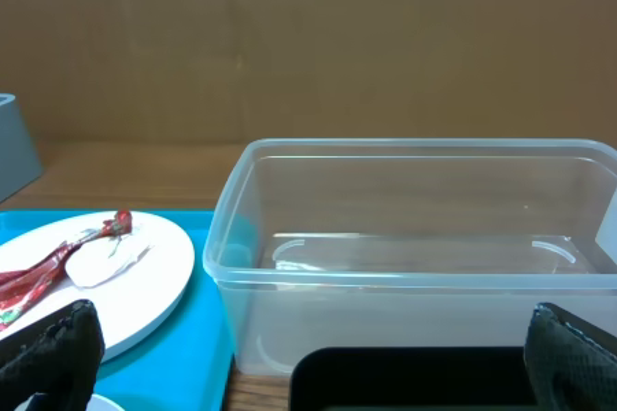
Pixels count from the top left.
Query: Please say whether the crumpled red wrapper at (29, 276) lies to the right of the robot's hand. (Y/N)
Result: N
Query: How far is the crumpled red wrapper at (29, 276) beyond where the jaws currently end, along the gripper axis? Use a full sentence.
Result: The approach depth from the fingertips to the crumpled red wrapper at (29, 276) is about 206mm.
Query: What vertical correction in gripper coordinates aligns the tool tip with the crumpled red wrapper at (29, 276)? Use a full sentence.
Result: The up/down offset of the crumpled red wrapper at (29, 276) from the tool axis, in the gripper frame, is 155mm down.
